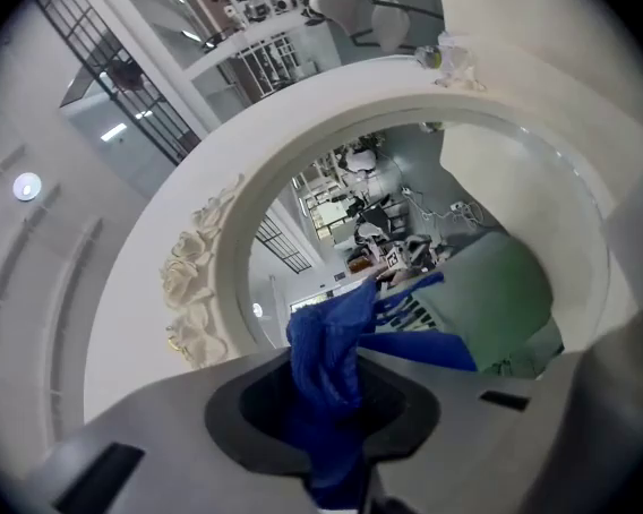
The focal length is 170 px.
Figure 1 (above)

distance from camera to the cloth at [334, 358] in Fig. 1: 8.6 centimeters
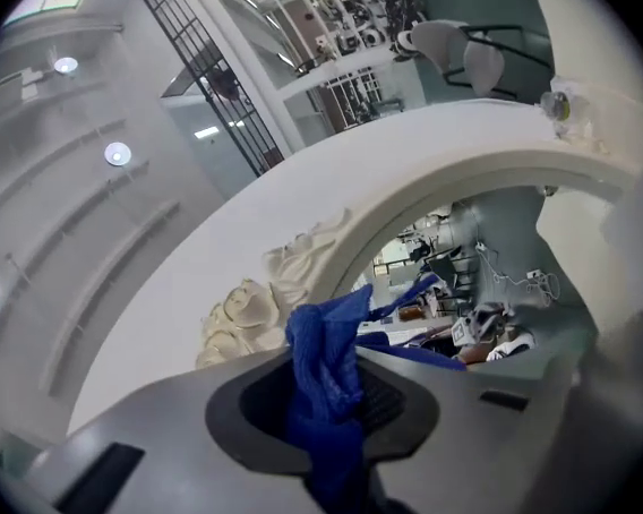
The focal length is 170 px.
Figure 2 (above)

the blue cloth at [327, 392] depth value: 7.4 centimeters
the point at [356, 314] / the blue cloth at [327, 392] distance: 4.6 centimeters
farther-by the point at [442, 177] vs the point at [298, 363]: 10.8 centimeters
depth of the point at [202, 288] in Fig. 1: 15.1 centimeters
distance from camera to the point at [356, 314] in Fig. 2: 9.9 centimeters
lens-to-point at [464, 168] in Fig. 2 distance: 18.2 centimeters
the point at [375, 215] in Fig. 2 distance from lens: 18.3 centimeters
